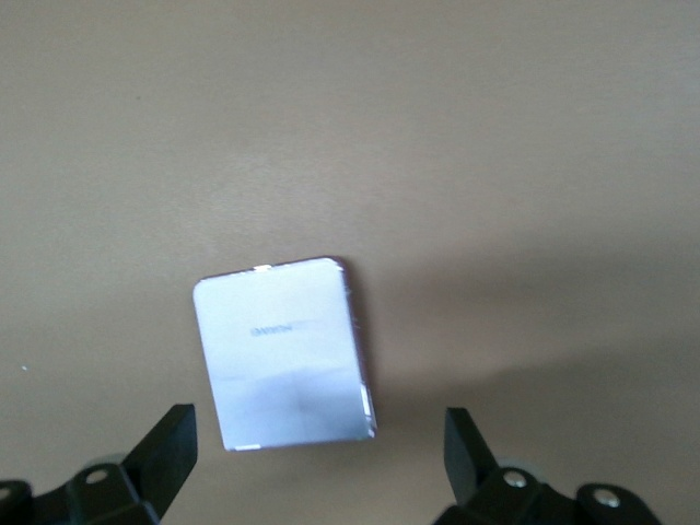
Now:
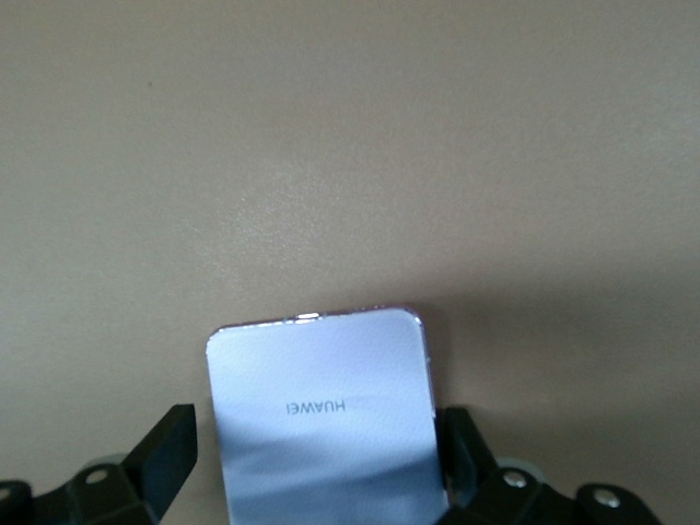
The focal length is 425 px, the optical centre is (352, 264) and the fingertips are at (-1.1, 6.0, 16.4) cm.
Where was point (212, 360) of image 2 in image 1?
[197, 301]
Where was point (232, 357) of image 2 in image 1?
[211, 299]
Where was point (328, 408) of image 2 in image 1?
[279, 330]
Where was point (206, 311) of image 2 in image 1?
[192, 268]
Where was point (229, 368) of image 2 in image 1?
[209, 307]
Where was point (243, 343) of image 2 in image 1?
[219, 289]
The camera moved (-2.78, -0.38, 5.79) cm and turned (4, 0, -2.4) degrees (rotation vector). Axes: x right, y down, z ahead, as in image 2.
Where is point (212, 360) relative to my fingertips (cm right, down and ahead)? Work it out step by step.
Match in image 1: (197, 301)
Lens distortion: small
Corrected for the turn = (197, 301) rotated by (-4, 0, 2.4) degrees = (194, 325)
Shift in y = 325 - 360 = -35 px
Pixels from centre = 325 - 264 = 61 px
Depth = (focal length * move down - pixels from centre * move ahead) / shift = (425 * (-0.38) - 61 * 5.79) / (-35) = (-161.5 - 353.19) / (-35) = -514.69 / (-35) = 14.7 cm
Right of the camera = (x - centre x) * depth / focal length = (212 - 352) * 14.7 / 425 = -4.8 cm
Down from the camera = (y - centre y) * depth / focal length = (360 - 264) * 14.7 / 425 = 3.3 cm
From the fingertips = (right, down, depth) - fingertips = (-4.8, 3.3, 14.7) - (-1.1, 6.0, 16.4) = (-3.7, -2.7, -1.7) cm
Between the fingers? no
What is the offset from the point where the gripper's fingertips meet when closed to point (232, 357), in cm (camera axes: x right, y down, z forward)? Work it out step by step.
Match in image 1: (211, 299)
Lens distortion: small
Corrected for the turn = (211, 299) rotated by (-4, 0, 2.4) degrees = (208, 323)
Shift in y = 323 - 357 = -34 px
Pixels from centre = 323 - 264 = 59 px
Depth = (focal length * move down - pixels from centre * move ahead) / shift = (425 * (-0.38) - 59 * 5.79) / (-34) = (-161.5 - 341.61) / (-34) = -503.11 / (-34) = 14.8 cm
Right of the camera = (x - centre x) * depth / focal length = (232 - 352) * 14.8 / 425 = -4.2 cm
Down from the camera = (y - centre y) * depth / focal length = (357 - 264) * 14.8 / 425 = 3.2 cm
From the fingertips = (right, down, depth) - fingertips = (-4.2, 3.2, 14.8) - (-1.1, 6.0, 16.4) = (-3.1, -2.8, -1.6) cm
Between the fingers? no
